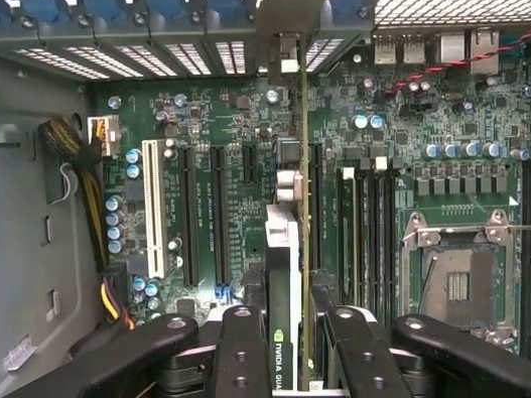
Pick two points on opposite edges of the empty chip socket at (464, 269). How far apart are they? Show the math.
True size ≈ 7.7 cm
Endpoints: (401, 271), (513, 269)
Apparent size = √((513 - 401)² + (271 - 269)²) = 112 px
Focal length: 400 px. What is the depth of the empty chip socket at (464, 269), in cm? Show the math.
Distance = focal length × true size / apparent size = 400 × 7.7 / 112 = 27.5 cm
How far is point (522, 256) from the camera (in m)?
0.264
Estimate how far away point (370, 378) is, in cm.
7.6
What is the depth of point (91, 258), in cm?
24.8
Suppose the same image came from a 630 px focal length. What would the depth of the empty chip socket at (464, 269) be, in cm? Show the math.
Distance = focal length × true size / apparent size = 630 × 7.7 / 112 = 43.3 cm
